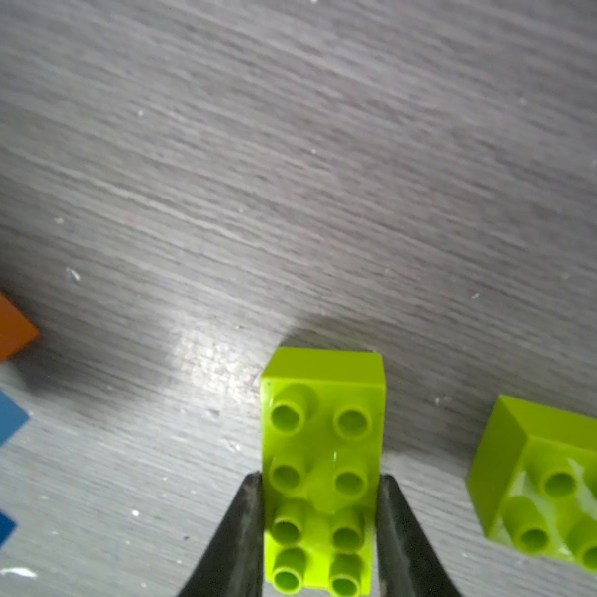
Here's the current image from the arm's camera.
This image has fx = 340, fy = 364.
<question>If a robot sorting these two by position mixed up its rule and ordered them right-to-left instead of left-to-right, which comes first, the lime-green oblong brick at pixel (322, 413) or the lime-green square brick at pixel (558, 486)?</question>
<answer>the lime-green square brick</answer>
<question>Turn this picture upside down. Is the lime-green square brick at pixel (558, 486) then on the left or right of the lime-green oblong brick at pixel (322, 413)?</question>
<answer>left</answer>
